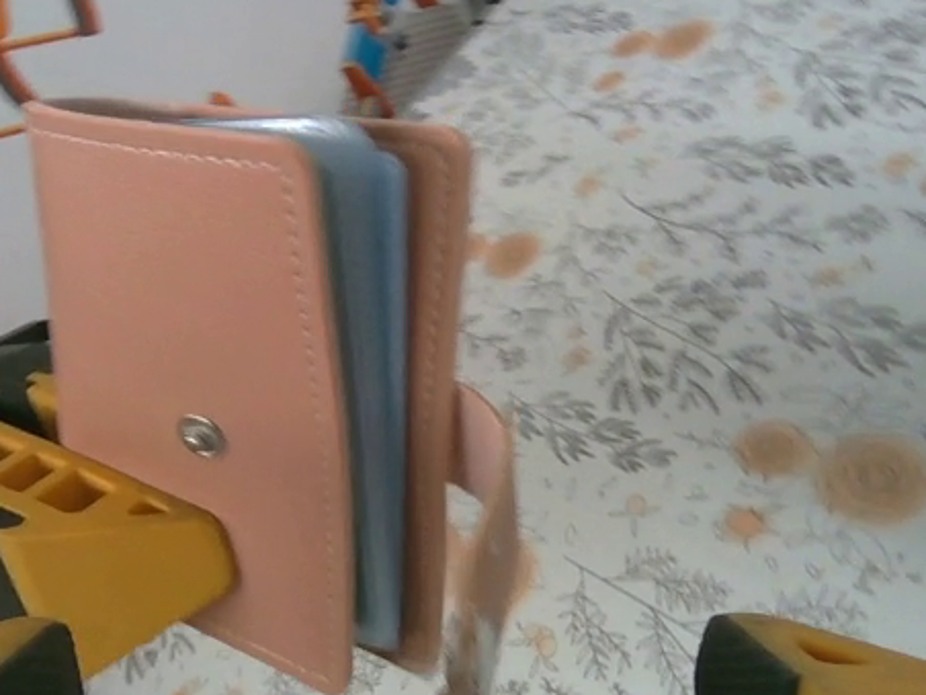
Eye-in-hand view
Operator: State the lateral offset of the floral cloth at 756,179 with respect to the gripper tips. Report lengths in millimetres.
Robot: The sideways correction needed to align the end effector with the floral cloth at 756,179 is 211 millimetres right.
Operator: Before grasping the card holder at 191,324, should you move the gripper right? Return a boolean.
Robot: false
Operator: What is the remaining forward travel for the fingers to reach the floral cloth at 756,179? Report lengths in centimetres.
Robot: Along the tool axis, the floral cloth at 756,179 sits beyond the tool tip by 38.5 centimetres.
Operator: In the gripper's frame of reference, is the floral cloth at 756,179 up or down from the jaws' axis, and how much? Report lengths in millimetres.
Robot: The gripper's vertical error to the floral cloth at 756,179, expressed in its own frame, is 36 millimetres down.
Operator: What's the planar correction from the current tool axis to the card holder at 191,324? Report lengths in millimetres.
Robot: To center the card holder at 191,324 on the tool axis, the gripper moves 31 millimetres left and 20 millimetres up.
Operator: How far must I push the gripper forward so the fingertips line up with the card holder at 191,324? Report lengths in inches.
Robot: Along where the gripper points, the separation between its tips and the card holder at 191,324 is 2.0 inches.
